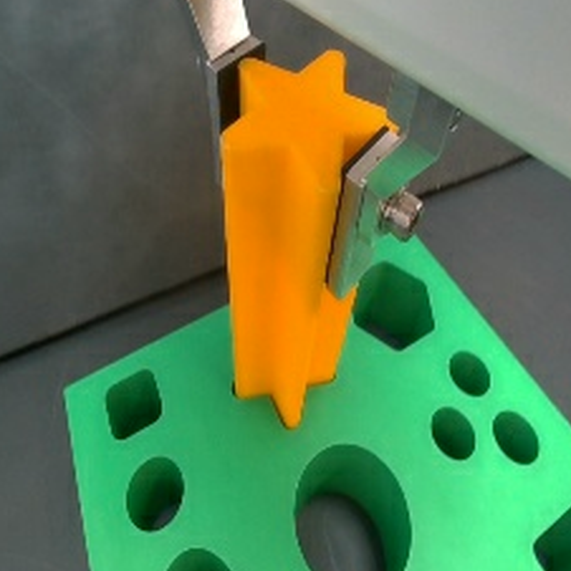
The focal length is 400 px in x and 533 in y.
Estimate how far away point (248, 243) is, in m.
0.137
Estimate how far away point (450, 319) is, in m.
0.232
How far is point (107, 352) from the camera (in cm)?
28.3
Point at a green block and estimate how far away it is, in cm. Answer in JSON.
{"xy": [478, 493], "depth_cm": 18.2}
